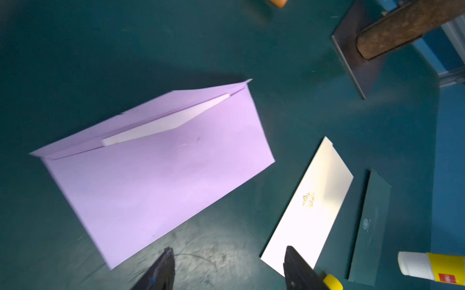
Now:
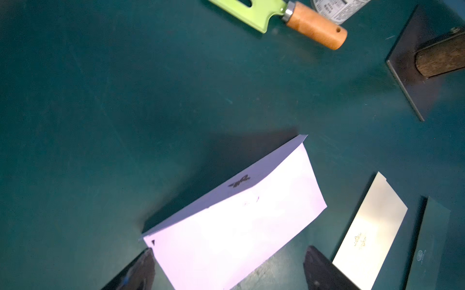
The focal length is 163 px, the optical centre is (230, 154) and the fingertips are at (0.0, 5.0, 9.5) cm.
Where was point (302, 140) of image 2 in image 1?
[246, 83]
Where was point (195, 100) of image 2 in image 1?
[127, 20]
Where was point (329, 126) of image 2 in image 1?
[277, 82]
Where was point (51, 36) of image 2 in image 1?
out of view
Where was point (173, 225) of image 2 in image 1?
[82, 148]
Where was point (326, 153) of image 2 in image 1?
[274, 108]
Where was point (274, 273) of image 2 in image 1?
[218, 226]
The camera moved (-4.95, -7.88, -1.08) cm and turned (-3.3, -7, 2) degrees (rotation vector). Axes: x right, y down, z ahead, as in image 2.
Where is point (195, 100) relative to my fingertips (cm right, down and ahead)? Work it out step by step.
In image 1: (127, 20)
Lens distortion: small
Without the rotation = (127, 20) rotated by (3.3, 7, -2) degrees = (144, 17)
Disparity in y = 17 - 100 = -83 px
Pixels from centre = 17 - 154 = -137 px
Depth = (focal length × move down - pixels from centre × move ahead) / disparity = (163 × (-7.88) - (-137) × (-1.08)) / (-83) = (-1284.44 - 147.96) / (-83) = -1432.4 / (-83) = 17.3 cm
Right of the camera ≈ -3.6 cm
Down from the camera ≈ -5.4 cm
Offset = (right, down, depth) - fingertips = (-3.6, -5.4, 17.3) - (0.0, 5.0, 9.5) = (-3.6, -10.4, 7.8) cm
Is that point where the fingertips would close? no
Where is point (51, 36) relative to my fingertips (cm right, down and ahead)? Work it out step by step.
In image 1: out of view, so can't triangulate
Estimated depth ≈ 13.9 cm
Right of the camera ≈ -15.2 cm
Down from the camera ≈ -9.5 cm
Offset = (right, down, depth) - fingertips = (-15.2, -9.5, 13.9) - (0.0, 5.0, 9.5) = (-15.2, -14.5, 4.4) cm
Is that point where the fingertips would close? no
